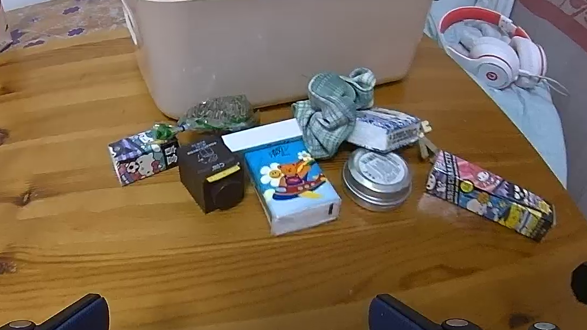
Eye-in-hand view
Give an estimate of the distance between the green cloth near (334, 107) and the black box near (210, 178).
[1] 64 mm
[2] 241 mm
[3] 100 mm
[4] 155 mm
[3] 100 mm
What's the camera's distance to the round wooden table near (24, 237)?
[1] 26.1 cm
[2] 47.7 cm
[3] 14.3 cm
[1] 26.1 cm
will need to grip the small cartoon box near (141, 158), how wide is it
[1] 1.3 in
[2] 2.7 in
[1] 1.3 in
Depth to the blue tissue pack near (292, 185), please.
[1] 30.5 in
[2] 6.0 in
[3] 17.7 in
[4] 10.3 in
[4] 10.3 in
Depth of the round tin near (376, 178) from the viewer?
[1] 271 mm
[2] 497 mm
[1] 271 mm
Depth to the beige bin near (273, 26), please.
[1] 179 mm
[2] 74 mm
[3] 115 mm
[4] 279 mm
[4] 279 mm
